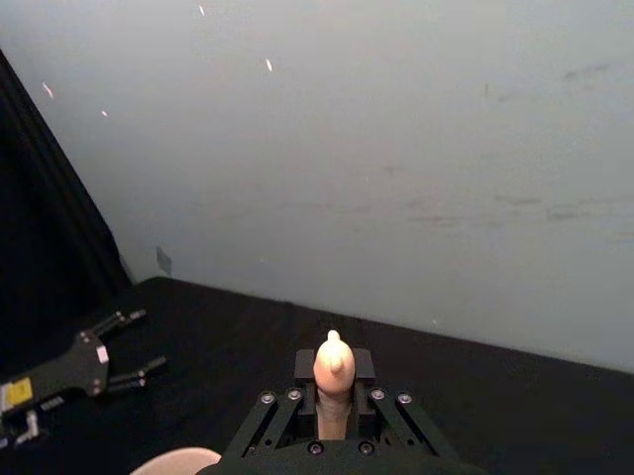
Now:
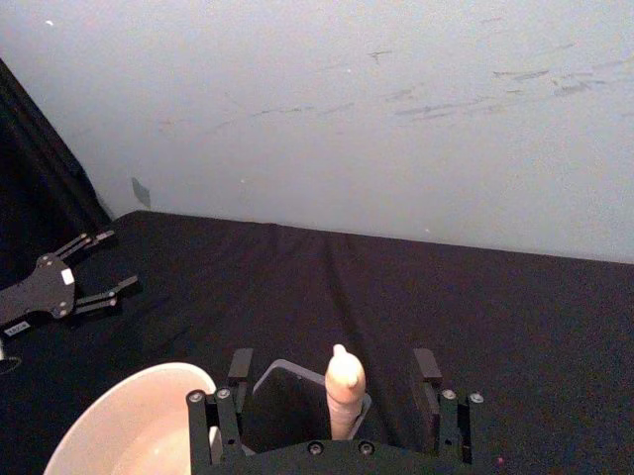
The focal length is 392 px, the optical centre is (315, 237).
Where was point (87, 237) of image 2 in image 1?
[121, 315]
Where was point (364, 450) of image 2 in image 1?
on the gripper
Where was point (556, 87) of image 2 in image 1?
[548, 213]
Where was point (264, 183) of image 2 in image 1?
[284, 265]
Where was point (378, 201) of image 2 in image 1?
[390, 292]
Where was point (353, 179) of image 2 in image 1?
[367, 270]
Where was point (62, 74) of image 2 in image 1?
[107, 154]
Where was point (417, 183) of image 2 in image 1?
[426, 280]
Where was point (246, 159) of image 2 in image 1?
[268, 243]
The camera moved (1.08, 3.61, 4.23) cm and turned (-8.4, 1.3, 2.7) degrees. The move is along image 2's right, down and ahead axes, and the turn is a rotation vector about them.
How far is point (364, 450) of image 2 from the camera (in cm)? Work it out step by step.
In image 1: it moves with the camera, so can't triangulate
Depth: about 9.8 cm
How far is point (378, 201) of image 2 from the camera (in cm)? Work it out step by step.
In image 1: (390, 292)
Lens distortion: small
Without the rotation = (390, 292) rotated by (8.4, -1.3, -2.7) degrees = (381, 231)
Shift in y = 231 - 201 = 30 px
Pixels from centre = 231 - 237 = -6 px
Depth = (focal length * move down - pixels from centre * move ahead) / shift = (392 * 3.61 - (-6) * 4.23) / 30 = (1415.12 - (-25.38)) / 30 = 1440.5 / 30 = 48.0 cm
